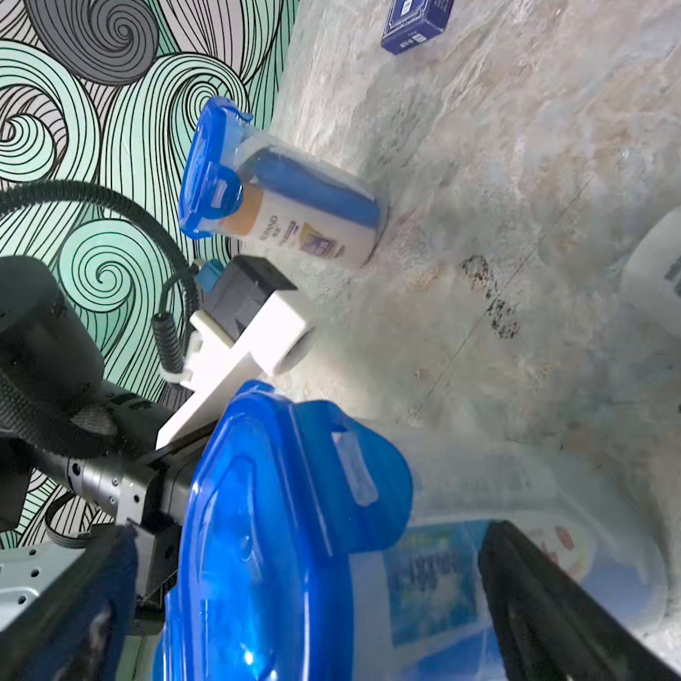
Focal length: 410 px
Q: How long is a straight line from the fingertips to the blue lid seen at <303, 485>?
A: 25 mm
